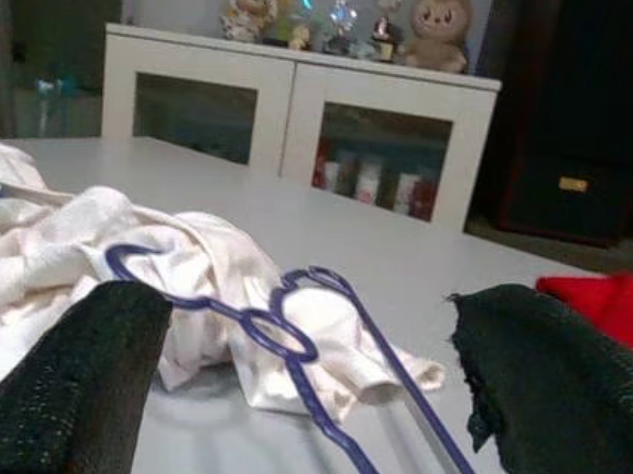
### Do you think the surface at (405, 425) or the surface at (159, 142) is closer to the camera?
The surface at (405, 425).

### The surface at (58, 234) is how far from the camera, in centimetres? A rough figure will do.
38 centimetres.

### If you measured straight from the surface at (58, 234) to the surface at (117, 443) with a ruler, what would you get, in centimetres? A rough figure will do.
33 centimetres.

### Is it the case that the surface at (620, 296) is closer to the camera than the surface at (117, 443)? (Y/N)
N.

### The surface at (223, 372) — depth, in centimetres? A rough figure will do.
33 centimetres.

